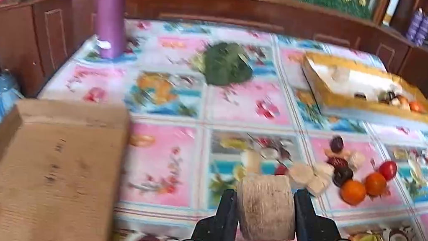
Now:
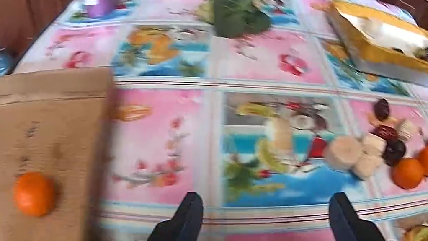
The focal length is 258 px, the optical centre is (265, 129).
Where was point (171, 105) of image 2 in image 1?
[171, 137]
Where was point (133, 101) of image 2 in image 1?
[142, 132]
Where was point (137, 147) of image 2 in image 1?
[145, 166]
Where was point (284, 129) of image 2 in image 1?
[255, 158]
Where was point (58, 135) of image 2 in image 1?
[83, 152]
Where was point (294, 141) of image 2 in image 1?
[262, 167]
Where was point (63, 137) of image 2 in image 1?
[87, 154]
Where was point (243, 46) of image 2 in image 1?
[228, 94]
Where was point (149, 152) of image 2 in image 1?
[155, 170]
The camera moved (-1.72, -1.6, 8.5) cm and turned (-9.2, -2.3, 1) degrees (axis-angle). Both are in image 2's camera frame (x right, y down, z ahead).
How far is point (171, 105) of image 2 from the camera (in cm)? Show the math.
Same point in image 1: (171, 137)
Lens distortion: too large to triangulate
Depth by eye ~ 24.5 cm
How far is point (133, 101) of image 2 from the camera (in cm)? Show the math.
Same point in image 1: (142, 132)
Lens distortion: too large to triangulate
Depth by eye ~ 23.9 cm
